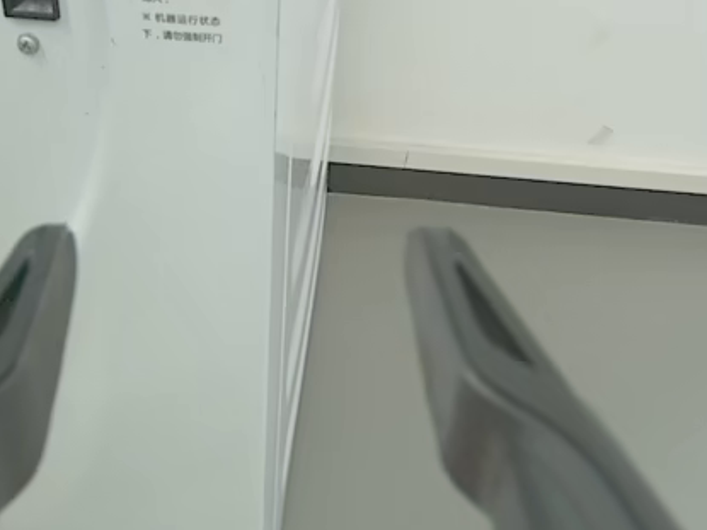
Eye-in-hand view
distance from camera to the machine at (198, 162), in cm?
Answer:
33.3
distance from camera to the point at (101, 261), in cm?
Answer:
36.9
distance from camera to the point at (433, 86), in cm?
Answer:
97.1
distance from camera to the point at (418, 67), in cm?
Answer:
95.9
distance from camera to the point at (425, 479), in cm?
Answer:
75.1
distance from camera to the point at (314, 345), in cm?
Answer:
86.2
